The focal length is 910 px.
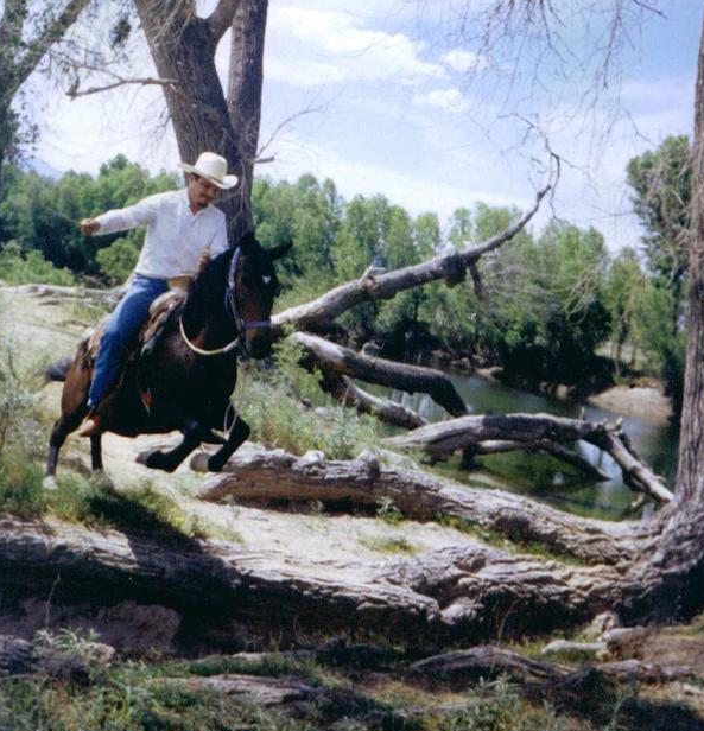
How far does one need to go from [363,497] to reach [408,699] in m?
5.10

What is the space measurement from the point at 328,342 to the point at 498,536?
5612 mm

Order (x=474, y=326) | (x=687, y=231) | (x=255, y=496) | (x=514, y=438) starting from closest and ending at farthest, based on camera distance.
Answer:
(x=687, y=231) < (x=255, y=496) < (x=514, y=438) < (x=474, y=326)

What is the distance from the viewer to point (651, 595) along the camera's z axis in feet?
29.0

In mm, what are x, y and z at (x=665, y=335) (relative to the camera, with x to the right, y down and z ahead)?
(6084, -595, 17924)

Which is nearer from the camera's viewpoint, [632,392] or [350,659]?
[350,659]

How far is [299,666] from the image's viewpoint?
5.50 metres

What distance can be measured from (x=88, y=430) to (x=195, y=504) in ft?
8.00

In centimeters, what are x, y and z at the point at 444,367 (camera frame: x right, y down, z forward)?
(265, 4, 2629)

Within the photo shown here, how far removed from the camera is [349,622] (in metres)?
7.06

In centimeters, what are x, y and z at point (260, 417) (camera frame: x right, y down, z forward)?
(-114, 64, 1134)

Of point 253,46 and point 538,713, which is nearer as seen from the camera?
point 538,713

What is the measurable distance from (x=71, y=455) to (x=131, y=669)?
3.96 meters

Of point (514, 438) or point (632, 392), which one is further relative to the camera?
point (632, 392)

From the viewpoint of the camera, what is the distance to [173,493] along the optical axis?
29.5 feet

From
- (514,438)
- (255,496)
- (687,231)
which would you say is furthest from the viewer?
(514,438)

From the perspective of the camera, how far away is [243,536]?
27.7 feet

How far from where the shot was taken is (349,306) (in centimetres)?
1494

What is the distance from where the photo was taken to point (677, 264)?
8.56 m

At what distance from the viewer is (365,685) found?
5445 millimetres

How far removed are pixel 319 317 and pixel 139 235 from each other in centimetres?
552

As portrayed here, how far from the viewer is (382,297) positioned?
1477 cm

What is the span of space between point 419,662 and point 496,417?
9.27 meters
